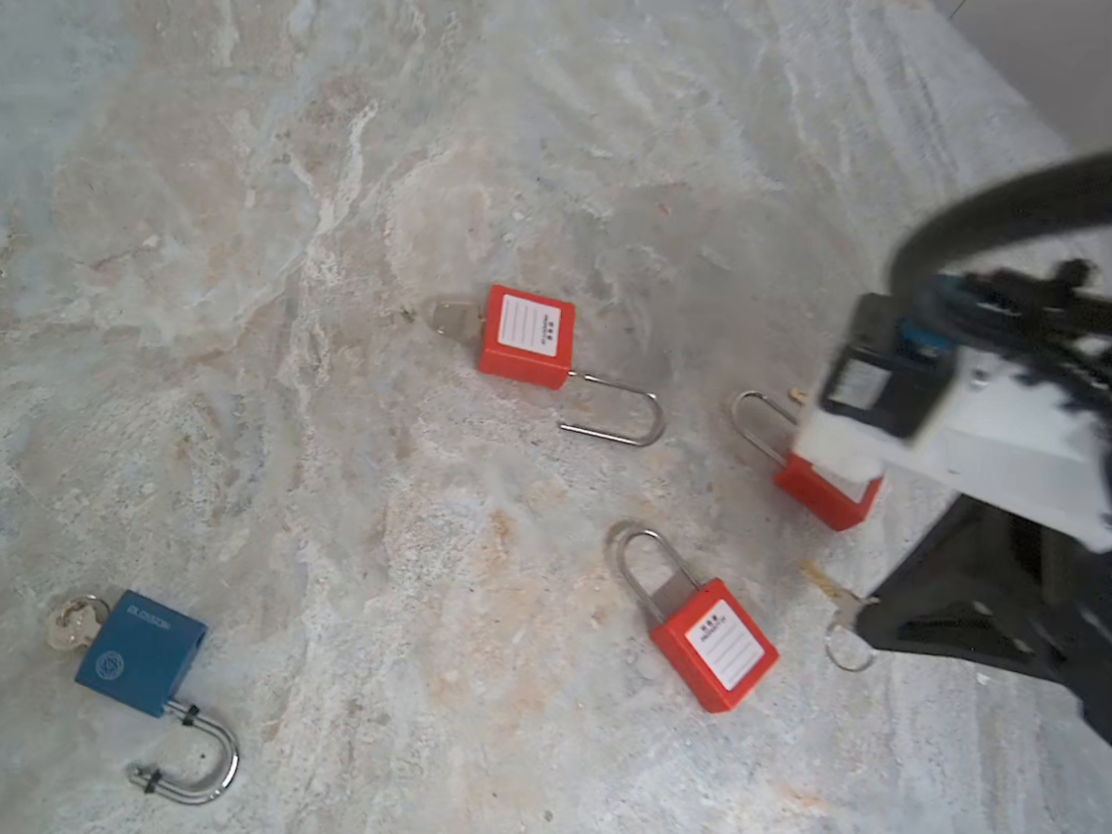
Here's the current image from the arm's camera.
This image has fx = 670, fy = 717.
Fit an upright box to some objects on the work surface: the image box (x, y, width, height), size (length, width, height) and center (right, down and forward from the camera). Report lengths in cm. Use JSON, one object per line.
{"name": "blue padlock", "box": [49, 590, 190, 215], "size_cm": [9.4, 4.7, 1.5], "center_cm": [-15.9, 10.1, 24.3]}
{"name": "red padlock", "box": [614, 524, 165, 189], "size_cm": [8.9, 4.1, 2.0], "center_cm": [6.0, 9.0, 31.7]}
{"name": "red padlock", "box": [429, 284, 236, 163], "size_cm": [13.0, 4.9, 2.1], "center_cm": [-0.2, -2.3, 35.5]}

